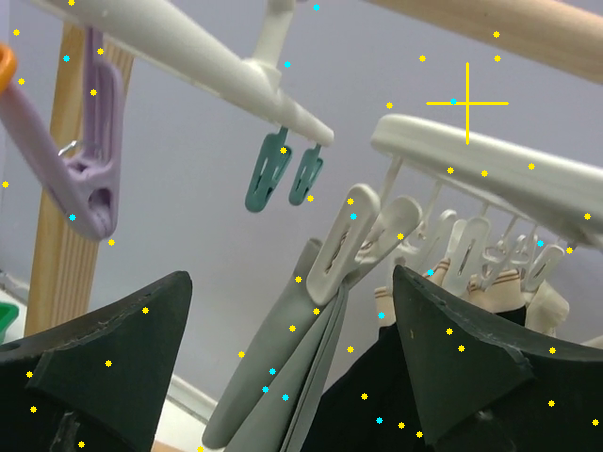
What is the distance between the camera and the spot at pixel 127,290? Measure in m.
0.624 m.

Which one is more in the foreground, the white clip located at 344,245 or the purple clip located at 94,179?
The purple clip.

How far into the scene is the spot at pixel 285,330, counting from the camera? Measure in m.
0.161 m.

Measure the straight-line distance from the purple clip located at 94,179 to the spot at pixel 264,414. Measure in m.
0.115 m.

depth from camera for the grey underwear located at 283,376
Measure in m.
0.158 m.

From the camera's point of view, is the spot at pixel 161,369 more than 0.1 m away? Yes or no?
Yes.

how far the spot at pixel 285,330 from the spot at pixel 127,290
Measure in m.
0.548 m.

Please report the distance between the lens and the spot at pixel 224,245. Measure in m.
0.544 m.

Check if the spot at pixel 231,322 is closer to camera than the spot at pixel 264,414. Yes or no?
No.

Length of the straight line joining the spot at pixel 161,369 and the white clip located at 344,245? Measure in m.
0.078 m.

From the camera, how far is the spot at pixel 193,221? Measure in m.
0.555 m.

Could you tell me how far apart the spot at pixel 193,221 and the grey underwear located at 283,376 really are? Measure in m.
0.432 m.

